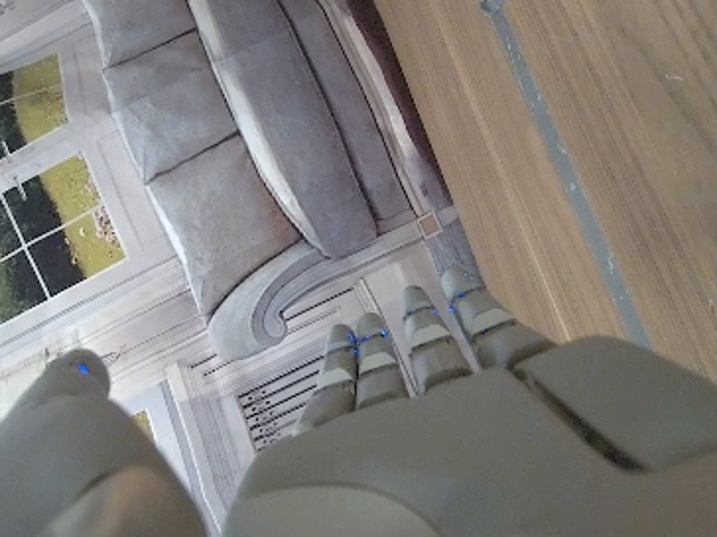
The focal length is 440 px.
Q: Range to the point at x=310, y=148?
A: Its depth is about 24 in.
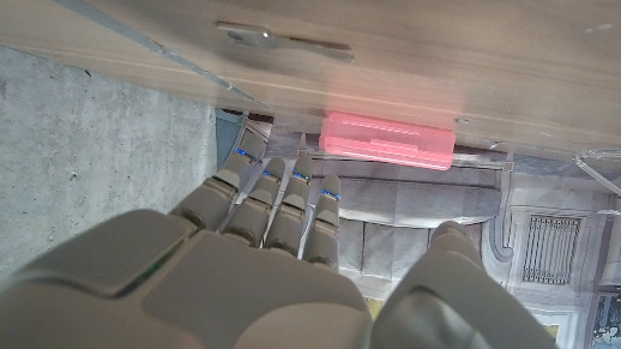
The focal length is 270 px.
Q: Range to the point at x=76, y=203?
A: Its depth is about 16 in.
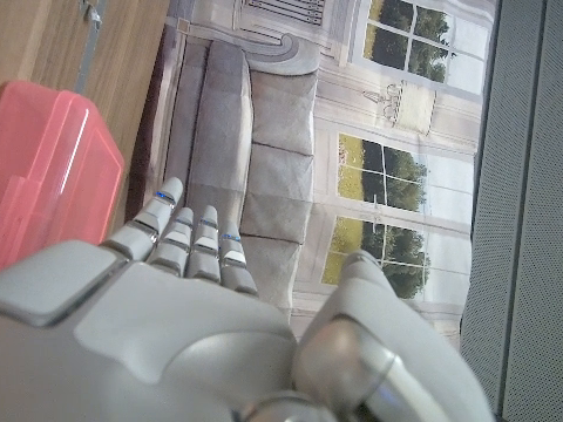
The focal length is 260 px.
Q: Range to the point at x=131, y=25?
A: Its depth is about 15 in.
